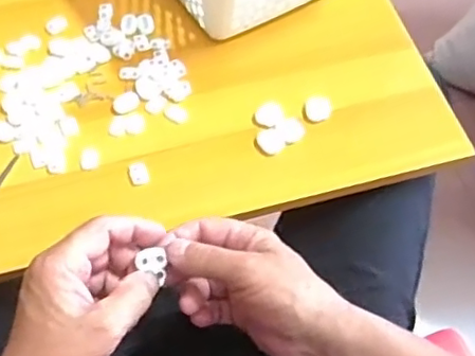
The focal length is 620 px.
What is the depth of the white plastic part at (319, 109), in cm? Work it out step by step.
Edges: (303, 109), (332, 109)
Physical span ≈ 2.5 cm
Span in pixels = 332 - 303 = 29 px
Depth = focal length · physical span / span in pixels = 620 · 2.5 / 29 = 53.4 cm
